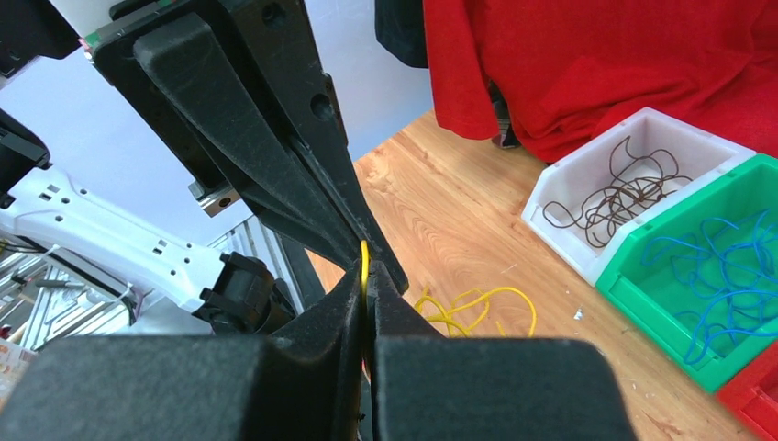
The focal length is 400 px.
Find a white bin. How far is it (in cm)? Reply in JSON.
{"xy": [705, 153], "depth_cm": 38.8}
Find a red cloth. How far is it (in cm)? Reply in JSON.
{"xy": [584, 63], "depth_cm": 46.9}
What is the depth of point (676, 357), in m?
0.319
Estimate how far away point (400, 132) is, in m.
0.762
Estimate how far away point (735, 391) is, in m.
0.284
